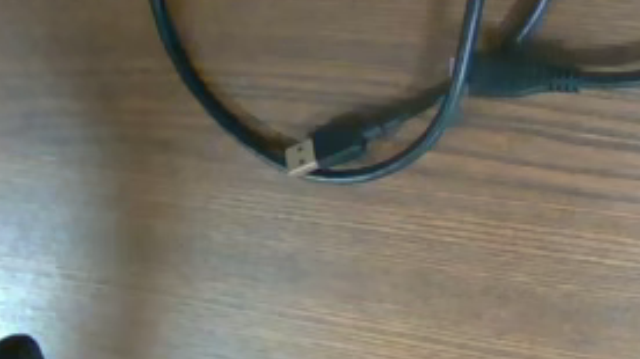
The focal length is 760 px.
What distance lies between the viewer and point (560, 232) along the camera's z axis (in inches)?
10.70

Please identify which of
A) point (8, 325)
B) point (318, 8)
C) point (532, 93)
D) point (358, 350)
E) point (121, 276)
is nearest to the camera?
point (532, 93)

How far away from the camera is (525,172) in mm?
270

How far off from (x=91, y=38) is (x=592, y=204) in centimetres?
20.9

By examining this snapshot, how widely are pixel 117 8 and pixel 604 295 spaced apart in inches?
8.67

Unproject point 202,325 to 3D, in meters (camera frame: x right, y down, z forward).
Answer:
(-0.049, 0.062, 0.339)

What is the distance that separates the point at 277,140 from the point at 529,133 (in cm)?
9.9

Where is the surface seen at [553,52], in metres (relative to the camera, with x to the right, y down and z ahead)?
(0.082, -0.045, 0.254)

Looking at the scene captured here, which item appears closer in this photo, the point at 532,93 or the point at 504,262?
the point at 532,93

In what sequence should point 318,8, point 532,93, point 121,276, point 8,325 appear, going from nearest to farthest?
point 532,93 → point 318,8 → point 121,276 → point 8,325

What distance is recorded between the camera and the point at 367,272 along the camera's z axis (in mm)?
304

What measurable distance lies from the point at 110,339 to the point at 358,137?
159 mm

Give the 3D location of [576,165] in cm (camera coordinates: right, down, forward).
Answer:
(9.2, -0.5, 26.2)

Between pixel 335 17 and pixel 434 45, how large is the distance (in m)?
0.039

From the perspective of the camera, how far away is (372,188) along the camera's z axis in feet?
0.962

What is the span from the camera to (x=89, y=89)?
32.5 cm

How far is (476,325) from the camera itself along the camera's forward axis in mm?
294

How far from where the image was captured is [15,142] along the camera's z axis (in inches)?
13.63

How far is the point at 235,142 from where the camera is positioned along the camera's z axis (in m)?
0.308

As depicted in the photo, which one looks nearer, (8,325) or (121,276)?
(121,276)

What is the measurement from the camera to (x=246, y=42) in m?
0.294

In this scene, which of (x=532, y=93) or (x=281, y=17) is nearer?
(x=532, y=93)
